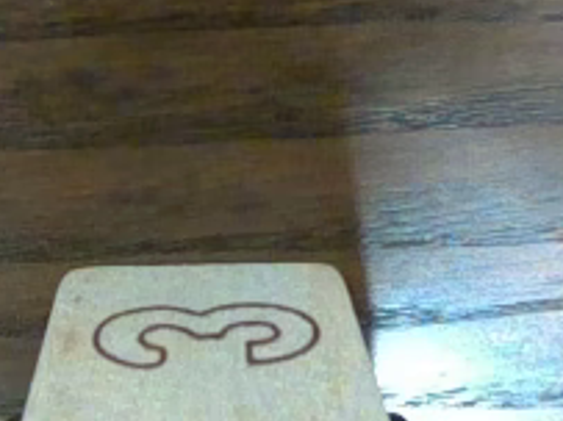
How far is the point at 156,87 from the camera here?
8.6 cm

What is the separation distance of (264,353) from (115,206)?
0.02 meters

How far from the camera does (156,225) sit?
92 millimetres

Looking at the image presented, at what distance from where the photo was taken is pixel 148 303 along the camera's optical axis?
3.42 inches

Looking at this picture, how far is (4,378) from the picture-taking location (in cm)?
9.7

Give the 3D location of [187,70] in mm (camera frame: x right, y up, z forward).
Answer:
(-9, 13, 85)

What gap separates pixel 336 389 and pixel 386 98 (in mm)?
29

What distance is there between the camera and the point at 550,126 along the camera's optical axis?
0.300ft

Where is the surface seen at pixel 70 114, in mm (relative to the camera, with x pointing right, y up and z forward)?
(-21, 9, 86)

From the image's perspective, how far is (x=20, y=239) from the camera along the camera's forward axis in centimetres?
9.1

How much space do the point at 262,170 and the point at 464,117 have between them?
0.02m

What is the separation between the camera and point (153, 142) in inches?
3.46

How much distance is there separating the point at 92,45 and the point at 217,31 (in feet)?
0.04

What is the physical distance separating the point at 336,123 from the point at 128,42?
0.02 metres

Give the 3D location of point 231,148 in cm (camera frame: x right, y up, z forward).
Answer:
(-0.5, 0.6, 8.9)

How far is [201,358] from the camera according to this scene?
7.9 centimetres

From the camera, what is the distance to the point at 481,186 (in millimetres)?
93
